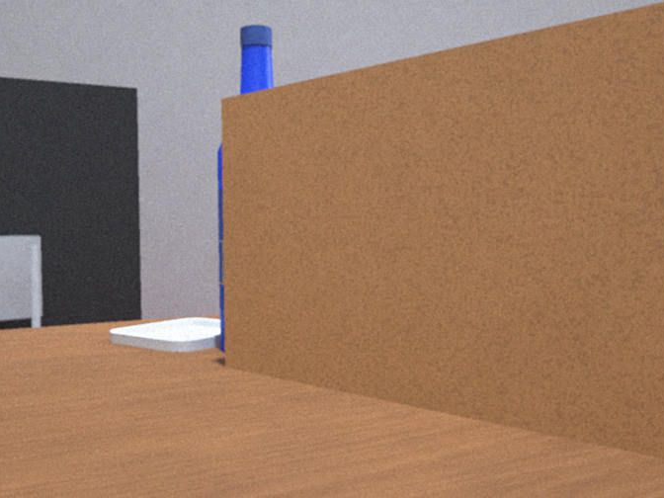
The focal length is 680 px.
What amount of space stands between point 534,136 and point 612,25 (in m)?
0.07

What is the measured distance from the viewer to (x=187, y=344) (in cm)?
62.8

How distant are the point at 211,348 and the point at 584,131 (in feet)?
1.35

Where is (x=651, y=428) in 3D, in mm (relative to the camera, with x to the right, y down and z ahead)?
(157, 88, 337)

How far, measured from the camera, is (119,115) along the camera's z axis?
8.653ft

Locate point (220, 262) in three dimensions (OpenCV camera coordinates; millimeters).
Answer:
(-103, 12, 624)

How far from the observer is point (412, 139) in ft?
1.40

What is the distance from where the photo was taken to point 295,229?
49.7 centimetres

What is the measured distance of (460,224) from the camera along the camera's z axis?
40.4cm

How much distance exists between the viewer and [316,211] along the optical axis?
48.2 centimetres

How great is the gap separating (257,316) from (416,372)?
15.1 cm

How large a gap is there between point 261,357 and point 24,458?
0.22 metres

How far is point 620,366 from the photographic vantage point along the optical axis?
34.6cm

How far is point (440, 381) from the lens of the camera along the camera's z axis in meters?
0.42

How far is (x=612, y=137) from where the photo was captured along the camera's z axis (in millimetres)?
345

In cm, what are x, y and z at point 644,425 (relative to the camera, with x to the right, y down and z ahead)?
(15.4, 8.7, 33.9)

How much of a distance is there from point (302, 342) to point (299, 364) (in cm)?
1.7

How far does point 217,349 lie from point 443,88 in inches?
13.67
